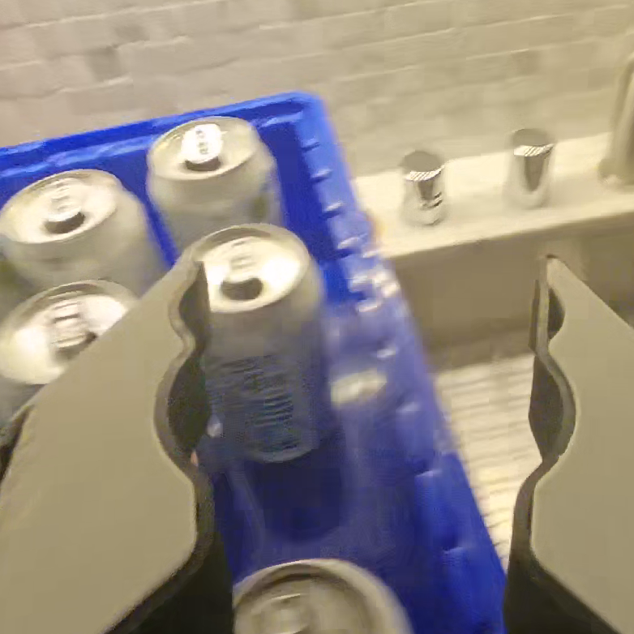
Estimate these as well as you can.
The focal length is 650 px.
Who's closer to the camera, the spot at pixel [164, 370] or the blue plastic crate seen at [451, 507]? spot at pixel [164, 370]
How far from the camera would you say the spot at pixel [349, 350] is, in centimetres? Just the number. 34.2
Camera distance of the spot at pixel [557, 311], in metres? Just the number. 0.116
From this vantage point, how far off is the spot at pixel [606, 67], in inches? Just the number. 24.2
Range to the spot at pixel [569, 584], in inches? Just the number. 2.6
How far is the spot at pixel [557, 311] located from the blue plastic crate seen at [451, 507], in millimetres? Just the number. 141
